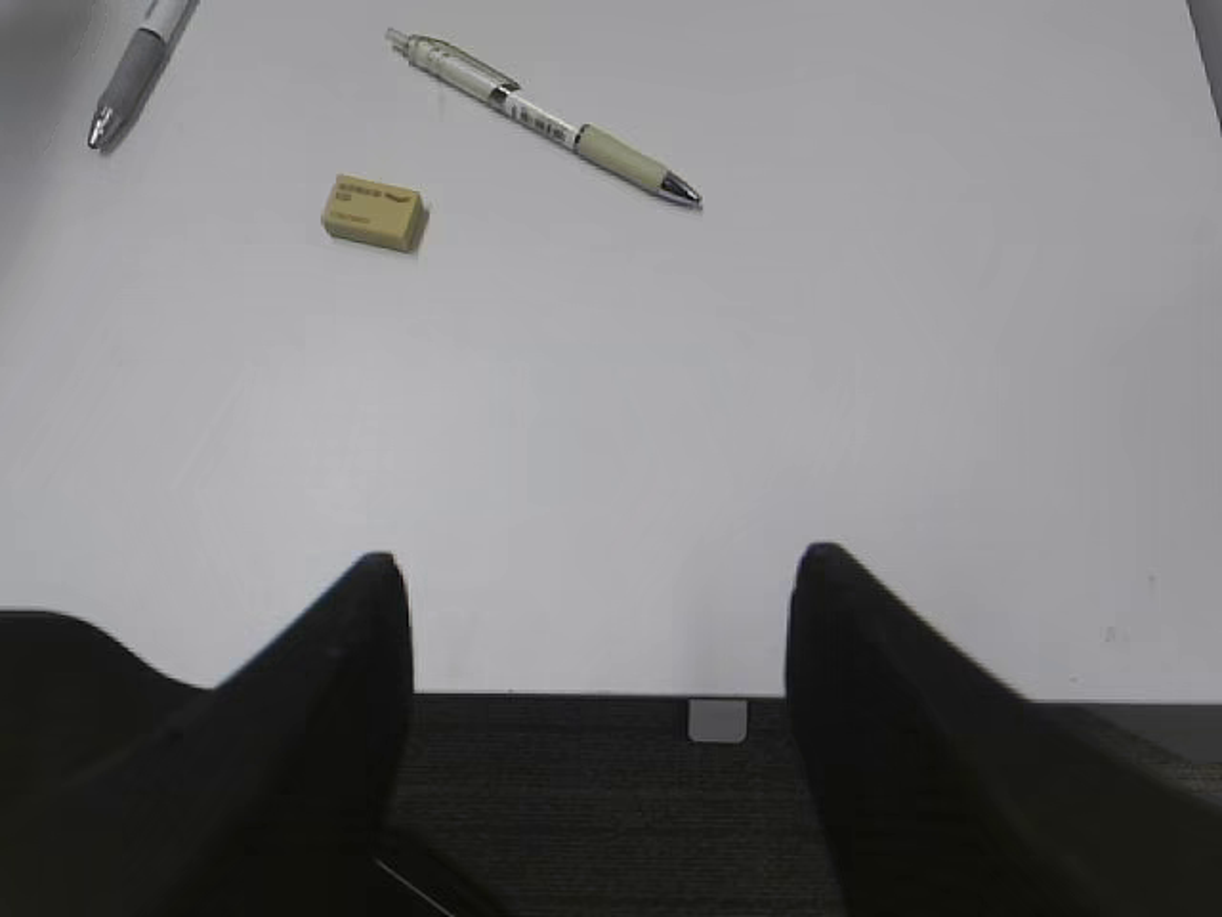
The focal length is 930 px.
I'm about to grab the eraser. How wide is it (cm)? 2.3cm
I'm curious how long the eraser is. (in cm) 3.5cm
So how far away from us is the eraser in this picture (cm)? 34.9cm
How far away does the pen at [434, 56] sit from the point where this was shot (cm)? 37.8cm
